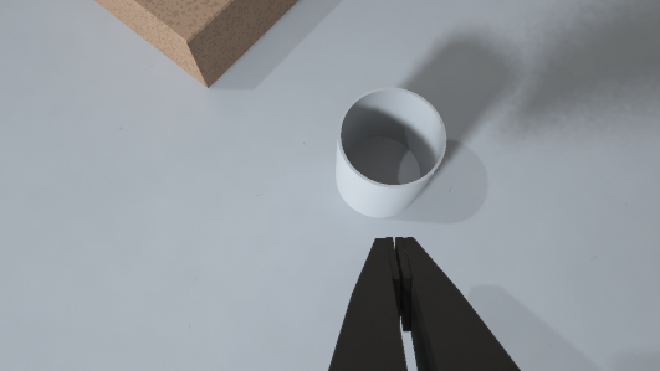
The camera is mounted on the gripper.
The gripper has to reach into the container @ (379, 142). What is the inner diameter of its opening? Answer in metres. 0.04
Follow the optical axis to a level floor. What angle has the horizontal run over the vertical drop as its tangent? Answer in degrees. 19
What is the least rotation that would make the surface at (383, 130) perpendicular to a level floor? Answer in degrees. 2
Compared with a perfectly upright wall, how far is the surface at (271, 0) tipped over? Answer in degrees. 0
